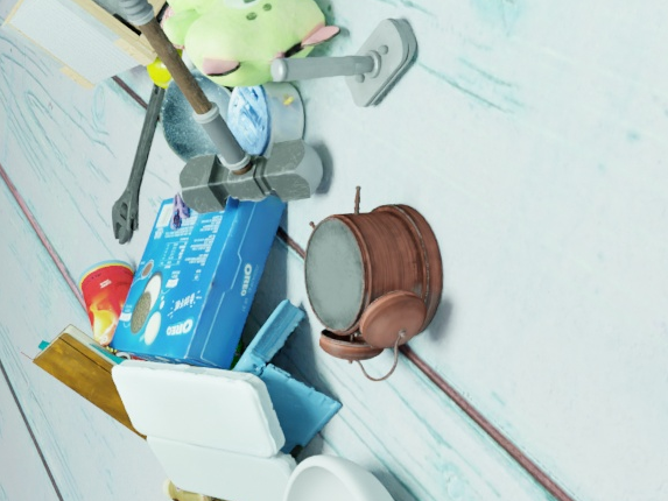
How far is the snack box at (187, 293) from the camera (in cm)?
119.7
